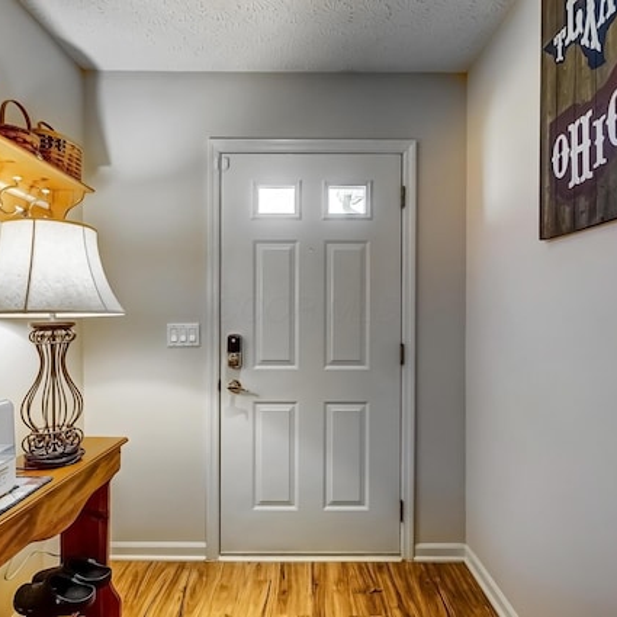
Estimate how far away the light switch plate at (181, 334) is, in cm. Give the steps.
Edge pixels: (166, 334), (200, 334)
Real span ≈ 16.5 cm
Span in the image = 200 - 166 = 34 px
Focal length ≈ 480 px
Distance = focal length × real span / span in the image = 480 × 16.5 / 34 = 232.9 cm
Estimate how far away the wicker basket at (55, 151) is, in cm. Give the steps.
Edge pixels: (33, 130), (83, 165)
Real span ≈ 23.6 cm
Span in the image = √((83 - 33)² + (165 - 130)²) = 61 px
Distance = focal length × real span / span in the image = 480 × 23.6 / 61 = 185.7 cm
